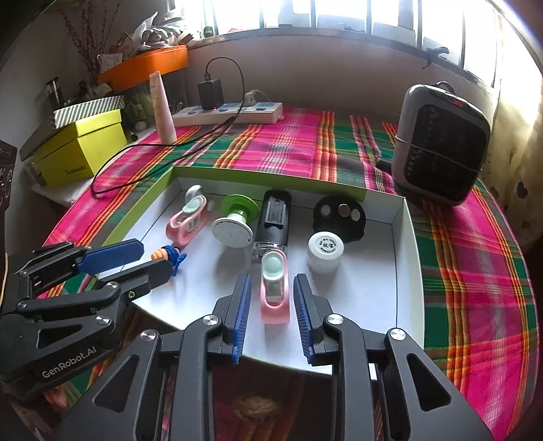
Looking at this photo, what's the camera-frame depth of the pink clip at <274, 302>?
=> Approx. 0.122 metres
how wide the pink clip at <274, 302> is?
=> Approx. 0.017 metres
